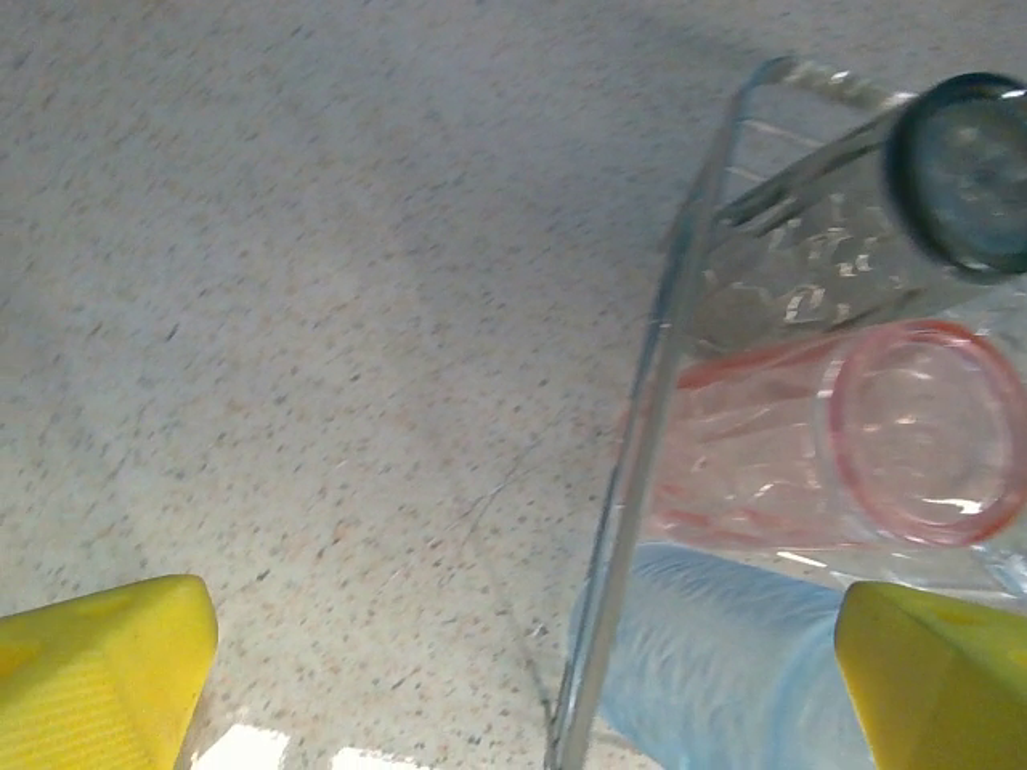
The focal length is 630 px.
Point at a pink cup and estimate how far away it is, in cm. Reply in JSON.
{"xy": [875, 433], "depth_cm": 15.6}
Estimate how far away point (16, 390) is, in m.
0.274
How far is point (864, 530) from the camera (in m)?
0.161
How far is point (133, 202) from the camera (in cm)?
29.6
